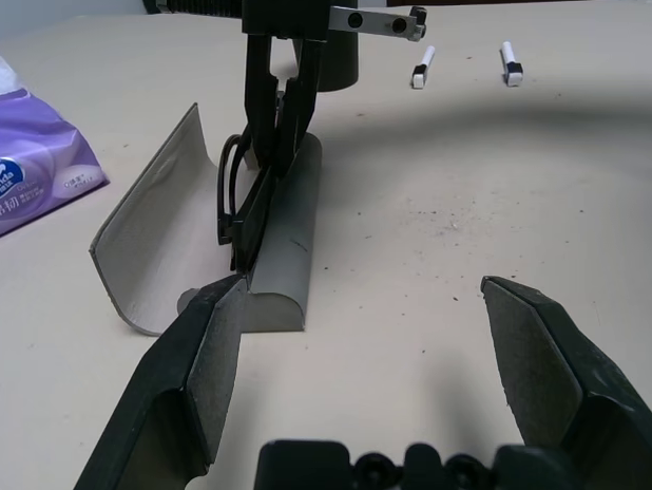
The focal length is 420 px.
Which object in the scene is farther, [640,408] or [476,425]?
[476,425]

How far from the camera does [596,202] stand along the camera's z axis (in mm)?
223

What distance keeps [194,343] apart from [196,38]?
27.80 inches

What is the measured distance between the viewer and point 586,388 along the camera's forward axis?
0.071m

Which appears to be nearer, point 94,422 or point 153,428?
point 153,428

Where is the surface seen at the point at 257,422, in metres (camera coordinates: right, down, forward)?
(-0.025, 0.066, 0.153)

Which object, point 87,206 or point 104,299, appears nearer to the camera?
point 104,299

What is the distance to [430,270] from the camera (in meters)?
0.201

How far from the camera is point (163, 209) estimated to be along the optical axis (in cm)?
22.4

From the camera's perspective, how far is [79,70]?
0.597 m

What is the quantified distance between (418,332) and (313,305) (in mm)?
50

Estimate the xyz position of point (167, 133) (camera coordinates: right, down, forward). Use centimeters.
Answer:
(-14.7, -10.3, 37.8)

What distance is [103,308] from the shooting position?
0.211 meters

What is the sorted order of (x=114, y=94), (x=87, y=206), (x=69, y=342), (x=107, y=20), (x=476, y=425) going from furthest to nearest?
(x=107, y=20) > (x=114, y=94) > (x=87, y=206) > (x=69, y=342) > (x=476, y=425)

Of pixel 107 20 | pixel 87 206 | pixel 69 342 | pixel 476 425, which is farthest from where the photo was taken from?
pixel 107 20

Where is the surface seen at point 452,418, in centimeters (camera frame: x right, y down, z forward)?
(4.5, 6.1, 14.4)

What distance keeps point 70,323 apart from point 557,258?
9.57 inches

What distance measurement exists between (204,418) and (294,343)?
96 millimetres

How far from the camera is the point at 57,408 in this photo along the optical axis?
0.552 feet

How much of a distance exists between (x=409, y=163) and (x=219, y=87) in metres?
0.277

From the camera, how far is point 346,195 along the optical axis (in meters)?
0.261

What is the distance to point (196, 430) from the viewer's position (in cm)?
8.0

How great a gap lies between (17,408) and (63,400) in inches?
0.78
